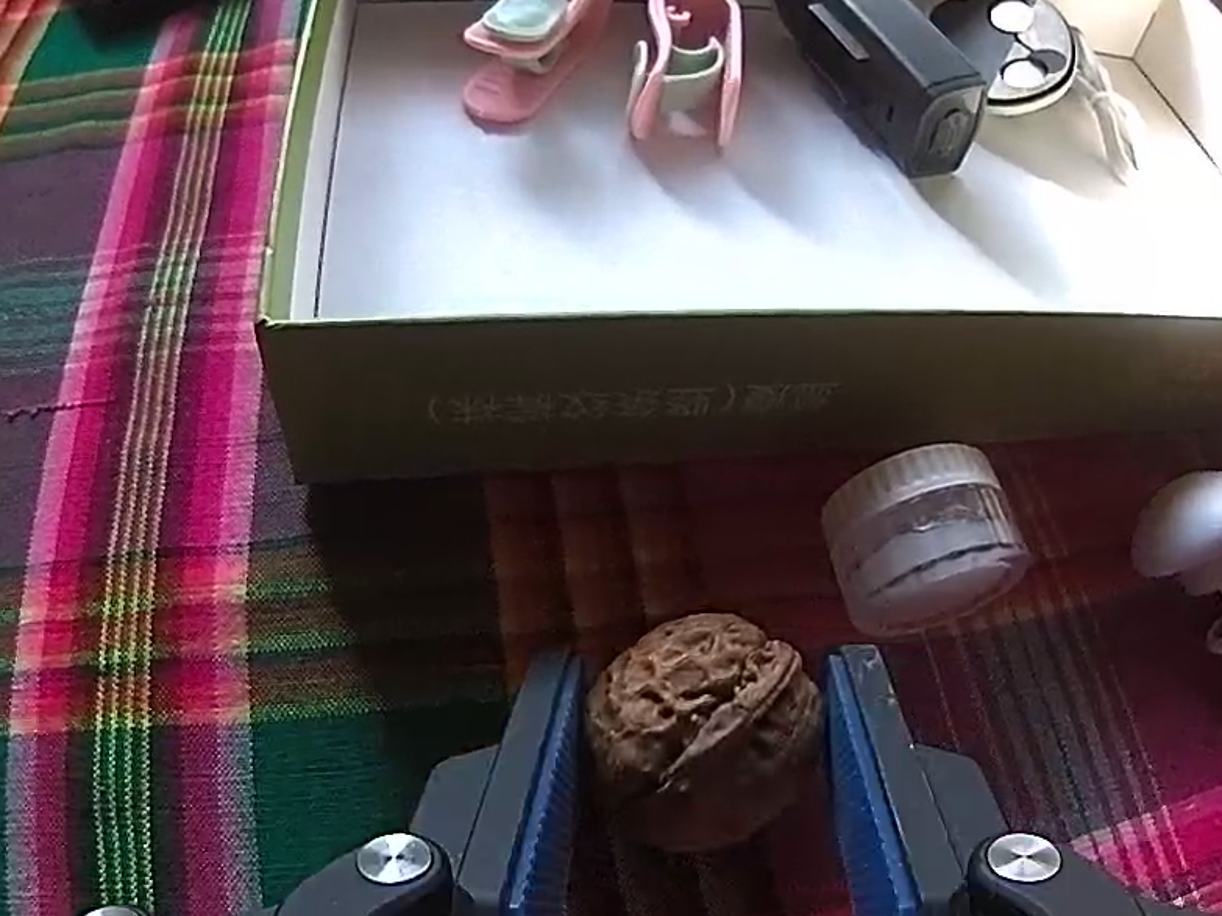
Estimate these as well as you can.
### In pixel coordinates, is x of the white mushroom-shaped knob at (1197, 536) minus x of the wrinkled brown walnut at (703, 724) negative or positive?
positive

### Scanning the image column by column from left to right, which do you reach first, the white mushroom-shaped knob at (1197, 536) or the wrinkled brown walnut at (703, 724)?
the wrinkled brown walnut

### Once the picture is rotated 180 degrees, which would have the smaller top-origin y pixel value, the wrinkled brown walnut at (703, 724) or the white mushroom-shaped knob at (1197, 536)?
the wrinkled brown walnut

